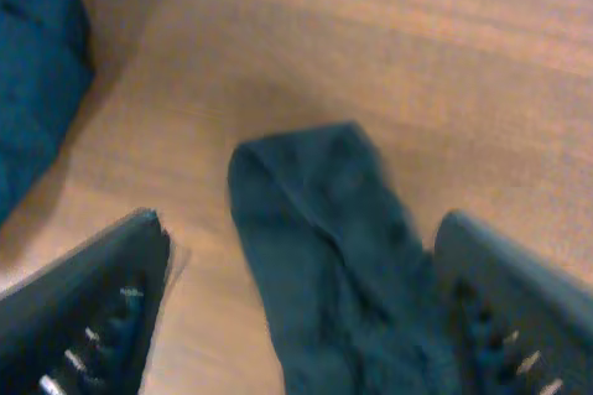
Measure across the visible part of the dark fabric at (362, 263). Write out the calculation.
Actual span ≈ 15.2 cm
Edge pixels: (261, 295), (421, 246)
Apparent span = √((421 - 261)² + (295 - 246)²) = 167 px
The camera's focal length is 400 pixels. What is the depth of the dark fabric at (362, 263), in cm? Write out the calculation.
Depth = focal length × actual span / apparent span = 400 × 15.2 / 167 = 36.4 cm
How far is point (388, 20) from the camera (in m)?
0.48
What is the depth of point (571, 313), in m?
0.06
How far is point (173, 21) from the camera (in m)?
0.51
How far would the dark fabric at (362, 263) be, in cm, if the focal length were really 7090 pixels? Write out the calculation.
Depth = focal length × actual span / apparent span = 7090 × 15.2 / 167 = 645.3 cm
